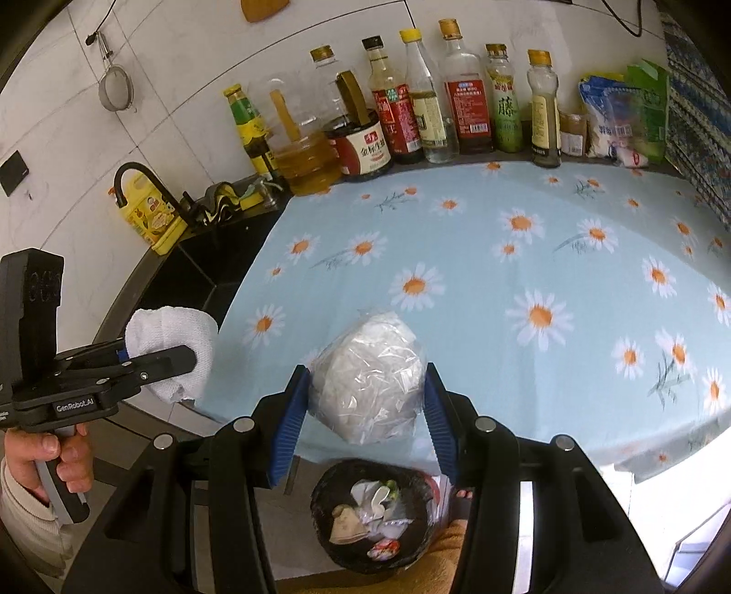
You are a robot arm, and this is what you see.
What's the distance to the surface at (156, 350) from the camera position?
5.9 inches.
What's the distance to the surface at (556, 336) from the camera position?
8.0 inches.
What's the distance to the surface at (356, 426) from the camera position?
3.5 inches.
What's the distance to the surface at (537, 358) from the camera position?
7.9 inches.
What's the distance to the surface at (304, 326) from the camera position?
12.1 inches.
